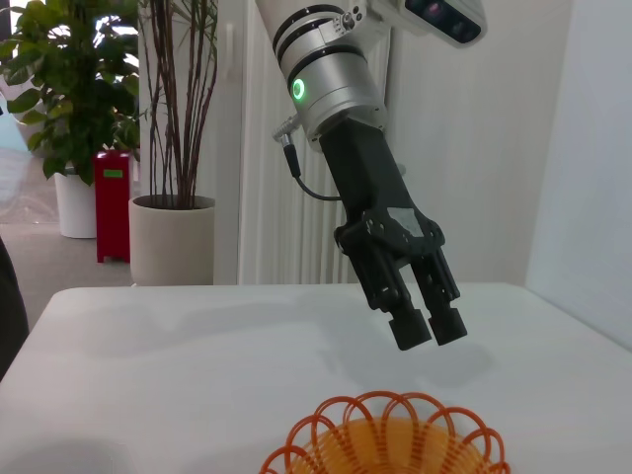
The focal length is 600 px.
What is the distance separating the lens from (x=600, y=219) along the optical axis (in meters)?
0.672

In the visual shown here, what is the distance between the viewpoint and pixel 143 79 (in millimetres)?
2722

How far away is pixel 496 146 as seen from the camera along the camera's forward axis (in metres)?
1.108

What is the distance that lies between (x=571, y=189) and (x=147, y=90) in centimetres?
233.6

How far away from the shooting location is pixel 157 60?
7.839 ft

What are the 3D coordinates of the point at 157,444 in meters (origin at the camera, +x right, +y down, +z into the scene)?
(-0.111, 0.139, 0.406)

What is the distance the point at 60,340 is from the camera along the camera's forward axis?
55.9 cm

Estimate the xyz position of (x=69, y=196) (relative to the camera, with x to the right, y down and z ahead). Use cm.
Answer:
(-151.2, -25.3, 361.0)

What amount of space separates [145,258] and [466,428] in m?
2.065

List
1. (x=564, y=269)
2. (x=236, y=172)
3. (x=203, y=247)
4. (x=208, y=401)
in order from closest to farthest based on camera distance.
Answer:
(x=208, y=401)
(x=564, y=269)
(x=236, y=172)
(x=203, y=247)

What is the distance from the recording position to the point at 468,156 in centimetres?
121.4

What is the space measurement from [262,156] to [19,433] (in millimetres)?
1324

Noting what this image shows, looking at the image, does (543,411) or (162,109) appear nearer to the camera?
(543,411)

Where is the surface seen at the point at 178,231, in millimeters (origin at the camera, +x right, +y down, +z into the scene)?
(-552, -25, 2296)

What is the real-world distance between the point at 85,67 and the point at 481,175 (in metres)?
2.939

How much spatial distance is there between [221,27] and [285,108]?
336 millimetres

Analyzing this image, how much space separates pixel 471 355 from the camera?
0.578m

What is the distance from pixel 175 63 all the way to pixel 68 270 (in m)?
1.302

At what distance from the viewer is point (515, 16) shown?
106.0cm

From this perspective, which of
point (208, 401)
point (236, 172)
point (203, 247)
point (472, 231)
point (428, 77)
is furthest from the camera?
point (203, 247)

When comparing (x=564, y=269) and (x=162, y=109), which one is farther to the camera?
(x=162, y=109)

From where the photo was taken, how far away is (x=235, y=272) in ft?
5.893

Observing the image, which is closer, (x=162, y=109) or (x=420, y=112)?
(x=420, y=112)
